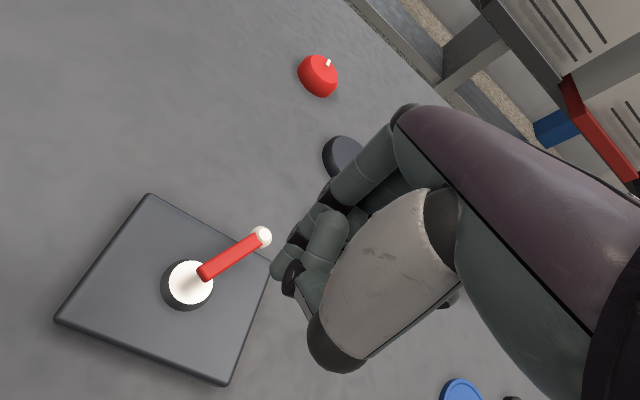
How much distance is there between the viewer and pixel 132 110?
0.34 metres

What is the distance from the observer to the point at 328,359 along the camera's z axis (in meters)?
0.10

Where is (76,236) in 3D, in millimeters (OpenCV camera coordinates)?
(-197, 30, 271)

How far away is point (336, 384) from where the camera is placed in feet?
1.17

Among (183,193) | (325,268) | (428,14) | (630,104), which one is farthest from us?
(428,14)

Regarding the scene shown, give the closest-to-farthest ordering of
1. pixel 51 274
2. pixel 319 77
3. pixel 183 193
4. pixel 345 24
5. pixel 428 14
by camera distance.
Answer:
pixel 51 274, pixel 183 193, pixel 319 77, pixel 345 24, pixel 428 14

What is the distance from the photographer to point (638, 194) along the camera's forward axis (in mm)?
2214

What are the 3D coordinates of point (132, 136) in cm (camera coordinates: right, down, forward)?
(-18.5, -6.3, 33.1)

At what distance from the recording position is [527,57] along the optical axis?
1657 millimetres

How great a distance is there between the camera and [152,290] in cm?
26.8

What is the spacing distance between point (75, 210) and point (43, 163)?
1.85 inches

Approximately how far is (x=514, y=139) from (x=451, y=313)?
1.647 feet

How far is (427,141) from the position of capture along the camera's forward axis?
0.323 feet

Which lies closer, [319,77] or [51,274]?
[51,274]

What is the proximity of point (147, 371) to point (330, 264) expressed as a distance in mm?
213

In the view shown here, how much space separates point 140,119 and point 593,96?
224.1cm

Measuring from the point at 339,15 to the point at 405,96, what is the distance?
0.22 meters

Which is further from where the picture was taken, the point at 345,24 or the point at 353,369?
the point at 345,24

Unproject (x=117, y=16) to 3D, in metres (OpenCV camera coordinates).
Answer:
(-0.227, -0.205, 0.375)

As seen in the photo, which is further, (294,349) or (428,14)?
(428,14)

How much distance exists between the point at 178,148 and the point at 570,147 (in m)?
5.57

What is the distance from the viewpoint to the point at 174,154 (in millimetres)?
350

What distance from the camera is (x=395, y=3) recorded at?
7.379 feet
